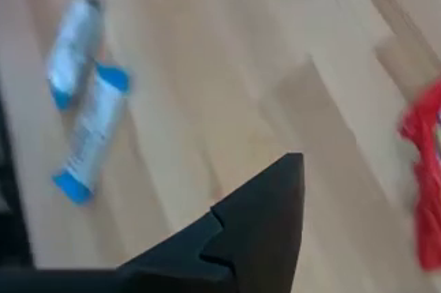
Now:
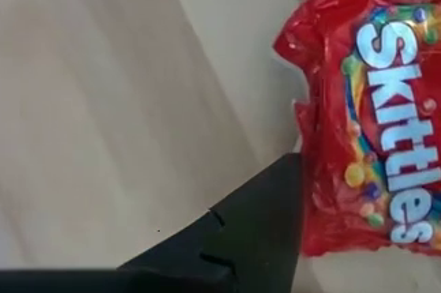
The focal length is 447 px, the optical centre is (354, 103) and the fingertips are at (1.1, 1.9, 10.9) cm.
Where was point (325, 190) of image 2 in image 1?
[433, 211]
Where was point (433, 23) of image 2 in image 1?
out of view
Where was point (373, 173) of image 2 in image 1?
out of view
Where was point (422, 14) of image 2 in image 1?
out of view
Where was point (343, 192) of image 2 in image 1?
out of view
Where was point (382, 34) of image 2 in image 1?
out of view
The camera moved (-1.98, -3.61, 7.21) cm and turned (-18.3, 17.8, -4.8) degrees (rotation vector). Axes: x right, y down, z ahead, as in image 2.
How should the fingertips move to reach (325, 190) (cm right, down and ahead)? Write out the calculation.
Match in image 1: (433, 211)
Lens distortion: small
With the camera's turn undone = (433, 211) rotated by (18.3, -17.8, 4.8) degrees = (289, 65)
Shift in y = 65 - 190 = -125 px
Pixels from centre = 65 - 103 = -38 px
Depth = (focal length × move down - pixels from centre × move ahead) / shift = (447 × (-3.61) - (-38) × 7.21) / (-125) = (-1613.67 - (-273.98)) / (-125) = -1339.69 / (-125) = 10.7 cm
Right of the camera = (x - centre x) × depth / focal length = (325 - 354) × 10.7 / 447 = -0.7 cm
Down from the camera = (y - centre y) × depth / focal length = (190 - 103) × 10.7 / 447 = 2.1 cm
From the fingertips = (right, down, depth) - fingertips = (-0.7, 2.1, 10.7) - (1.1, 1.9, 10.9) = (-1.8, 0.2, -0.2) cm
Between the fingers? yes
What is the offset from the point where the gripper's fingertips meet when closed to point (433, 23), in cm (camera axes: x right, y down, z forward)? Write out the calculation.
Match in image 1: out of view, so can't triangulate
Estimated depth ≈ 10.6 cm
Right of the camera = (x - centre x) × depth / focal length = (433 - 354) × 10.6 / 447 = 1.9 cm
Down from the camera = (y - centre y) × depth / focal length = (23 - 103) × 10.6 / 447 = -1.9 cm
From the fingertips = (right, down, depth) - fingertips = (1.9, -1.9, 10.6) - (1.1, 1.9, 10.9) = (0.8, -3.8, -0.3) cm
Between the fingers? no
